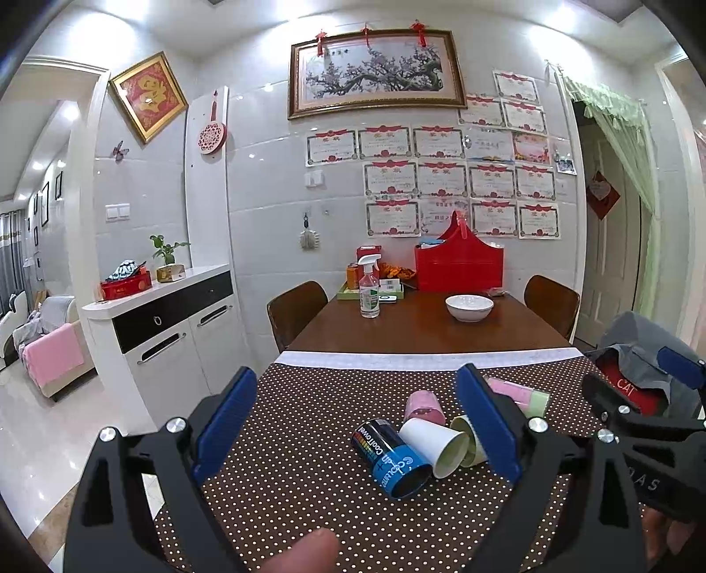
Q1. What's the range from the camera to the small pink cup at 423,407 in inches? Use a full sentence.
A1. The range from the camera to the small pink cup at 423,407 is 15.0 inches.

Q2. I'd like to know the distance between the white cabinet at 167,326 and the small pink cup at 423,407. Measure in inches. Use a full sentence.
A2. Taking depth into account, the white cabinet at 167,326 and the small pink cup at 423,407 are 46.3 inches apart.

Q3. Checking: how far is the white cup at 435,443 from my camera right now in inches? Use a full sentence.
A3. The white cup at 435,443 sits 12.1 inches from the camera.

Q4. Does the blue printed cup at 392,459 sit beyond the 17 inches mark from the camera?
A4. No

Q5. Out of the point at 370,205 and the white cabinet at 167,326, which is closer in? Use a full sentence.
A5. The point at 370,205 and the white cabinet at 167,326 differ in depth, and the closer of them is the white cabinet at 167,326.

